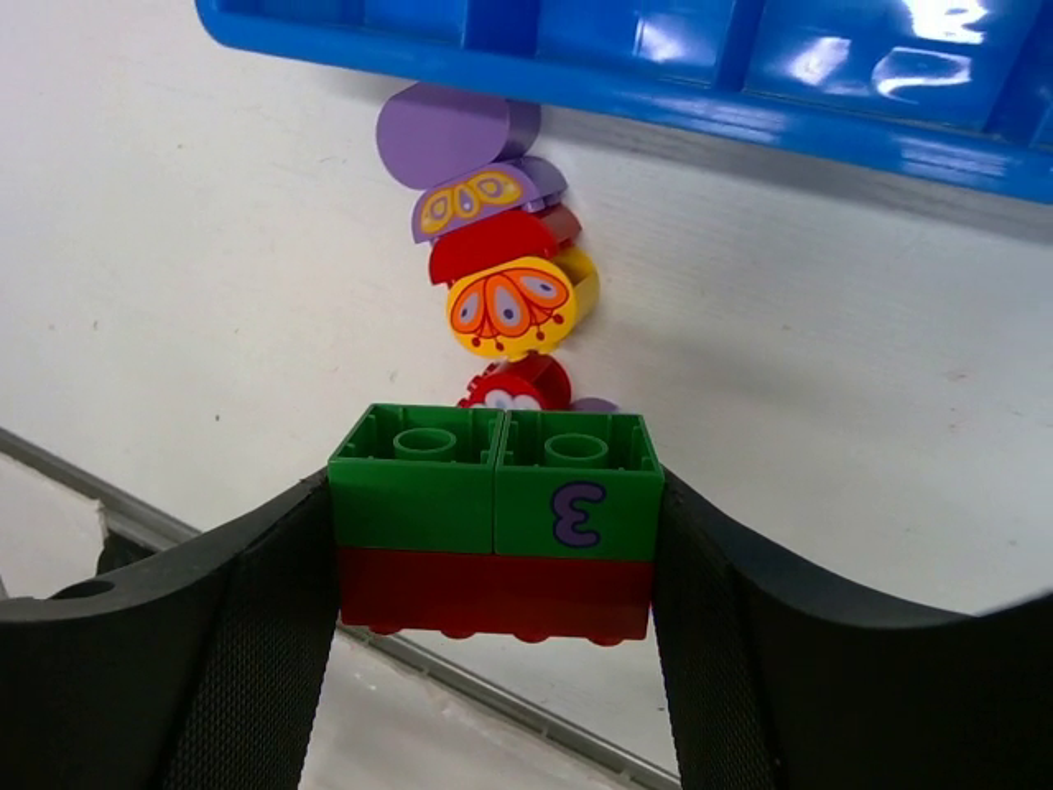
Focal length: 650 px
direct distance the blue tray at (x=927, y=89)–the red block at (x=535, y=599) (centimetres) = 20.9
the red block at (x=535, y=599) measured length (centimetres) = 6.2
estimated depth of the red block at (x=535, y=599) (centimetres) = 12.8
